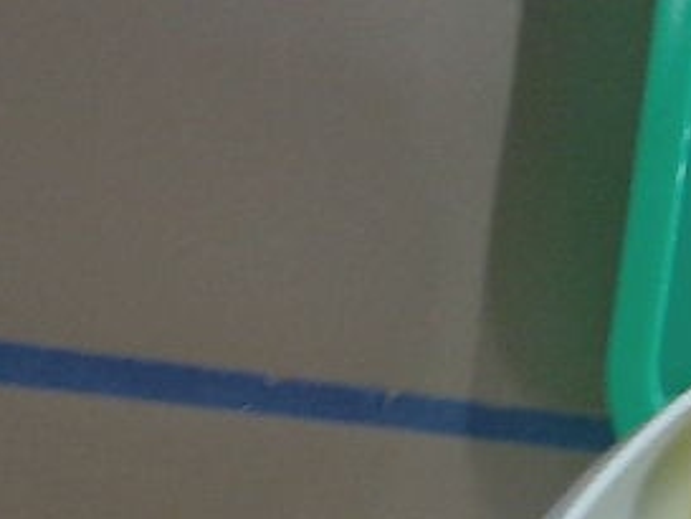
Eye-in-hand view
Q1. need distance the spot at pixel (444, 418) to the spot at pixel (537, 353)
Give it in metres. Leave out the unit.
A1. 0.033

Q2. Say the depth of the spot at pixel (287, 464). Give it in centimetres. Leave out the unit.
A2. 29.2

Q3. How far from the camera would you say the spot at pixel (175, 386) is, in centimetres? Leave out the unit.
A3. 28.1

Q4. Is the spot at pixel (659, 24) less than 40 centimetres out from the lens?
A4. Yes.

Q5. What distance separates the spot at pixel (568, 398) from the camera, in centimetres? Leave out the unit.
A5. 32.3

